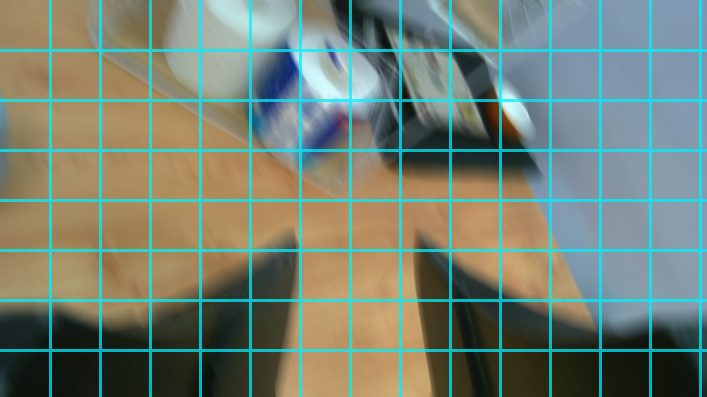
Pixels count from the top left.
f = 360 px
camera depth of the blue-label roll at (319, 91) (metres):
0.331
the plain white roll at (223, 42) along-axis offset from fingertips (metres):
0.245
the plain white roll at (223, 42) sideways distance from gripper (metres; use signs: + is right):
-0.127
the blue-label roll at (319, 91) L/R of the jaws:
left
